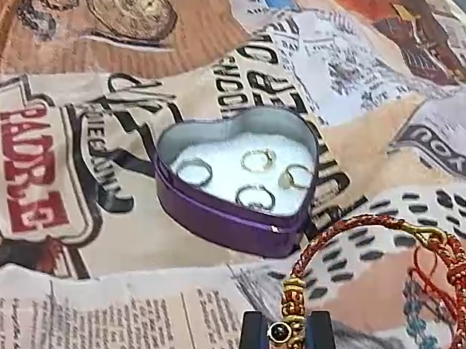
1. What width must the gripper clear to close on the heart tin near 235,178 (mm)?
92
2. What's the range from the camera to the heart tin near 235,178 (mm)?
265
